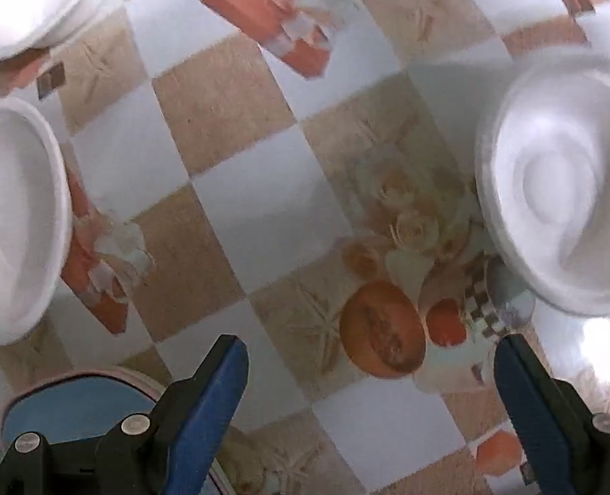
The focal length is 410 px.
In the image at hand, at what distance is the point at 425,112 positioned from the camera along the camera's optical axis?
7.76 inches

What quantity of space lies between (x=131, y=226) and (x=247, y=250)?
0.217 feet

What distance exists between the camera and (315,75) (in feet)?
0.657

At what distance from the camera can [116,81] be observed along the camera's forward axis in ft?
0.680

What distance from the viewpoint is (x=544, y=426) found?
7.0cm

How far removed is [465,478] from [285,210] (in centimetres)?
18.0

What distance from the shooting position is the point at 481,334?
19.6 cm

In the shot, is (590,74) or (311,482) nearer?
(590,74)

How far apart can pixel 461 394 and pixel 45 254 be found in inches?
9.75

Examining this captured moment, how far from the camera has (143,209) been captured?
206 millimetres

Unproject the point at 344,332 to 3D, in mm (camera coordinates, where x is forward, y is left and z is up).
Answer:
(201, -19, -42)

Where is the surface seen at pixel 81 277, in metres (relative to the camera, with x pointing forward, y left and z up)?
(0.209, 0.129, -0.018)

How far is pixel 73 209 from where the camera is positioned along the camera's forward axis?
8.24 inches

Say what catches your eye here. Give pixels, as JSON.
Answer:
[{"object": "blue plate", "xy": [67, 414]}]

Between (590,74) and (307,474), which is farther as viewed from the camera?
(307,474)

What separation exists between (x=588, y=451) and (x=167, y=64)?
0.243 m

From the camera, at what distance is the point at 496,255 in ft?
0.643
